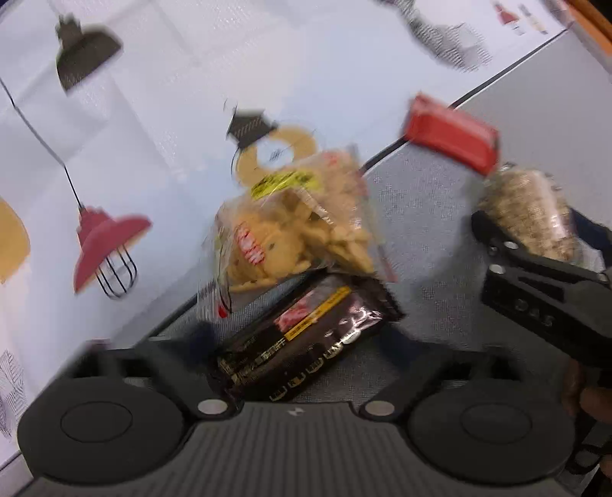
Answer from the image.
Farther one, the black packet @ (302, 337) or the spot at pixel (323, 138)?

the spot at pixel (323, 138)

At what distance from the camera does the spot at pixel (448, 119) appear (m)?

0.174 metres

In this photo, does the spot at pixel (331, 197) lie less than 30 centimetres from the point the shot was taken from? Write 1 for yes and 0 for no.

1

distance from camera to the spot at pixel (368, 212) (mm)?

166 millimetres

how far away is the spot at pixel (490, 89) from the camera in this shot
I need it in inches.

8.0 inches

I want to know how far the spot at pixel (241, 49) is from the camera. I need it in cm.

17.7 centimetres

